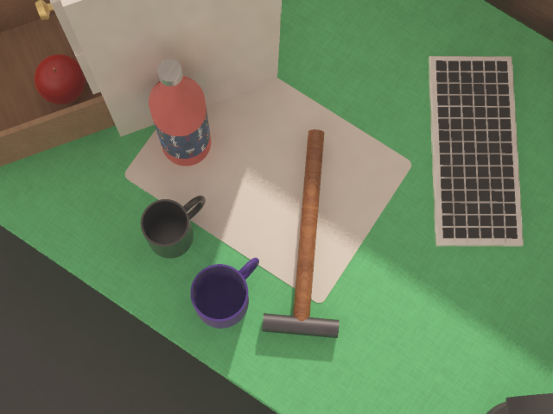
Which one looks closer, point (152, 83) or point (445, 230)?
point (152, 83)

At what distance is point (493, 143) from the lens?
1503mm

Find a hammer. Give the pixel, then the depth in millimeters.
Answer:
(306, 255), 1447 millimeters

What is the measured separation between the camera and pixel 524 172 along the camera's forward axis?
151.1 centimetres

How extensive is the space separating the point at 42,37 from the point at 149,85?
27.1cm

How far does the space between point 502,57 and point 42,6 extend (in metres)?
0.704

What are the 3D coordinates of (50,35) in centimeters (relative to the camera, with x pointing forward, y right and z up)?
(153.3, -35.1, 26.7)

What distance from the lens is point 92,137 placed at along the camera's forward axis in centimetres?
151.1

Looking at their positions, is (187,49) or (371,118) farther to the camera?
(371,118)

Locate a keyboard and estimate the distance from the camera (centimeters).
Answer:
[474, 152], 150.0 centimeters

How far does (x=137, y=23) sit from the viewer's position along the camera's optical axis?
116.7 cm

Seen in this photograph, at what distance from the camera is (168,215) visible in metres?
1.479

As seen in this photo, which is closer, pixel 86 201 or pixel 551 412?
pixel 551 412

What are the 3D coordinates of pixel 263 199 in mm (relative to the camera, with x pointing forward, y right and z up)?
(1492, -19, 11)

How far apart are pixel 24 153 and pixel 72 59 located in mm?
156

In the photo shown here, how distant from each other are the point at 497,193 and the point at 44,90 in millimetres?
692

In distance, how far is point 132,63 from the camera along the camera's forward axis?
1269mm

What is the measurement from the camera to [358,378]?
143.4 centimetres

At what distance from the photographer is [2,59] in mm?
1523
